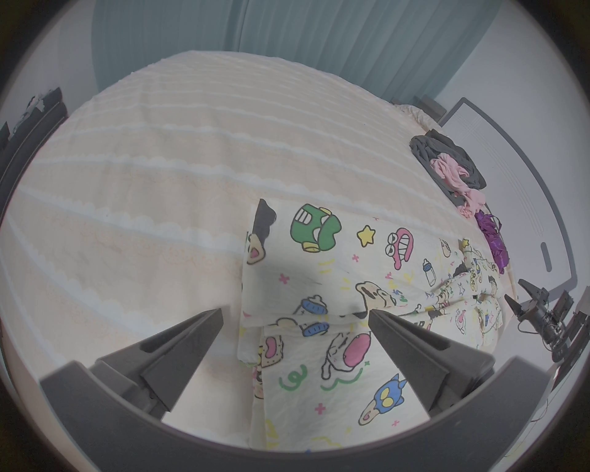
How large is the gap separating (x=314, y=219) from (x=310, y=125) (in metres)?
0.210

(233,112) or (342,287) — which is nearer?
(342,287)

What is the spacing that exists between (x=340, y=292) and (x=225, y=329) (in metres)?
0.092

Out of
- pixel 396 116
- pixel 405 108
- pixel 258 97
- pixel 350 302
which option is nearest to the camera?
pixel 350 302

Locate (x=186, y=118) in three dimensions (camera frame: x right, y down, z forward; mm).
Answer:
(-164, -179, 179)

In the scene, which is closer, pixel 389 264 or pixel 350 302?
pixel 350 302

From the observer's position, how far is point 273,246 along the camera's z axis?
0.129 m

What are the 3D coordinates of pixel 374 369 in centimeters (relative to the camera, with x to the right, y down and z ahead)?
(6.8, 11.2, 10.1)

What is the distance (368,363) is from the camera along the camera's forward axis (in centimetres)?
10.3

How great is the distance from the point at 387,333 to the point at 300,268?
8.1cm

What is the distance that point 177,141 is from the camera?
15.6cm

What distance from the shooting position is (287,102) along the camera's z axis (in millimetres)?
280

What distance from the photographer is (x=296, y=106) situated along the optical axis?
0.917ft

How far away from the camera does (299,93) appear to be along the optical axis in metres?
0.333

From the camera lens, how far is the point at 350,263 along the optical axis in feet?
0.490

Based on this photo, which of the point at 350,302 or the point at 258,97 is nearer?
the point at 350,302

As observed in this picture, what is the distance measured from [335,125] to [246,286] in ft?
1.106

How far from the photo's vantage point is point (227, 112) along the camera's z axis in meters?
0.209

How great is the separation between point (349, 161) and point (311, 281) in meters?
0.201

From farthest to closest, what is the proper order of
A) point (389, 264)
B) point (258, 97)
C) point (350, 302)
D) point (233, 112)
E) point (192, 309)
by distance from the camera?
point (258, 97) > point (233, 112) > point (389, 264) > point (350, 302) > point (192, 309)

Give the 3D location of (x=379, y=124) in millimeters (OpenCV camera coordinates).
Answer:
(268, -349, 401)

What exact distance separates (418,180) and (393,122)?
41.9 centimetres

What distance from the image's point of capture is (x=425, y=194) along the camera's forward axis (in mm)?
278
